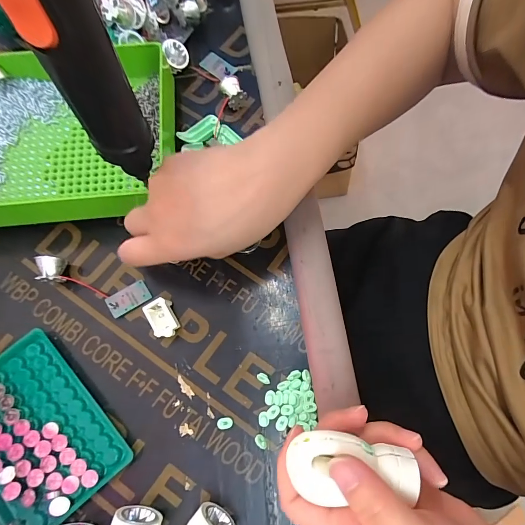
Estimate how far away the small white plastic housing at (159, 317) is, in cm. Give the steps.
Edge pixels: (153, 300), (171, 336)
Physical size ≈ 3.2 cm
Size in pixels = sqrt((171 - 153)^2 + (336 - 300)^2) = 40 px
Focal length ≈ 320 px
Distance = focal length * physical size / size in pixels = 320 * 3.2 / 40 = 25.6 cm
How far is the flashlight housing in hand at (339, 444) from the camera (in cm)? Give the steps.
Edge pixels: (286, 468), (419, 468)
Physical size ≈ 6.8 cm
Size in pixels = 419 - 286 = 133 px
Distance = focal length * physical size / size in pixels = 320 * 6.8 / 133 = 16.4 cm
